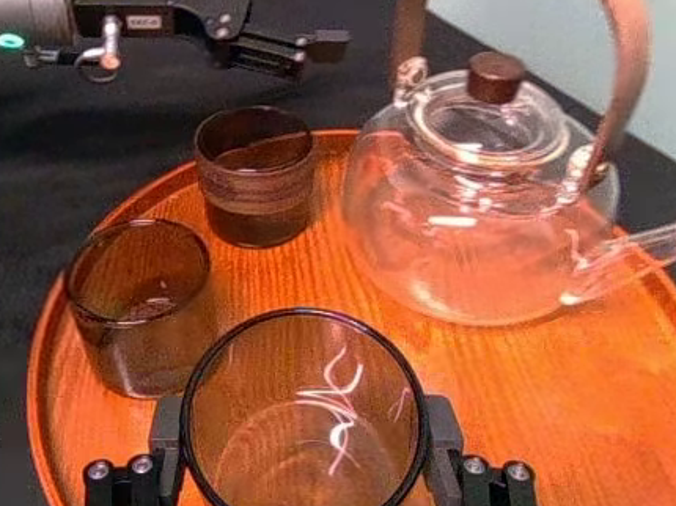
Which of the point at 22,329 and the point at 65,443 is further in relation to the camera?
the point at 22,329

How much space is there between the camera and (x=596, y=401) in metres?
0.30

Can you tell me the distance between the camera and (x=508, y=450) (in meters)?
0.28

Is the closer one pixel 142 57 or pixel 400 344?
pixel 400 344

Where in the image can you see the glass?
(304, 423)

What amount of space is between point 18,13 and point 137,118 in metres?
0.17

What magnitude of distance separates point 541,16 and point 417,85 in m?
0.26

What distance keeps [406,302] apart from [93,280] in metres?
0.16

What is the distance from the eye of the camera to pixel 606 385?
311mm

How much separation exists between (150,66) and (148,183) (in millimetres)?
175

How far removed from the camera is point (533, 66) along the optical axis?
1.833 feet

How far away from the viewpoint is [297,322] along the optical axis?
190mm

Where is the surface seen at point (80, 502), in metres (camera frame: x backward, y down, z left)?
(-0.250, 0.103, 0.106)

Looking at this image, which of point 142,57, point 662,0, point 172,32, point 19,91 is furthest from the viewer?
point 142,57

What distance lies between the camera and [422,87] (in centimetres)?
32.7

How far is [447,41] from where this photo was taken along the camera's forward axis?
593 mm

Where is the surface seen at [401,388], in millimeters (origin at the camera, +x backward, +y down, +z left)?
(-184, 40, -18)

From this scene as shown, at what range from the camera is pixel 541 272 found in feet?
0.99
